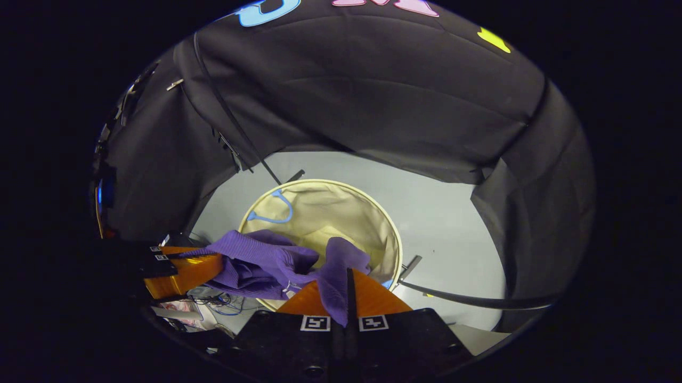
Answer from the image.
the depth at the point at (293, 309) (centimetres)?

The camera is 8 cm from the point at (293, 309).

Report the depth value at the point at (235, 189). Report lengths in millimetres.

Around 945 mm.

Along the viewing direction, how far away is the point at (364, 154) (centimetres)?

Looks like 89 cm.

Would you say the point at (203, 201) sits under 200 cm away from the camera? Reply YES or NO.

YES

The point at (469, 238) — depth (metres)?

The camera is 0.69 m from the point at (469, 238).

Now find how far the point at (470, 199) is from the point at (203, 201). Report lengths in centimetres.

My estimate is 170 cm.

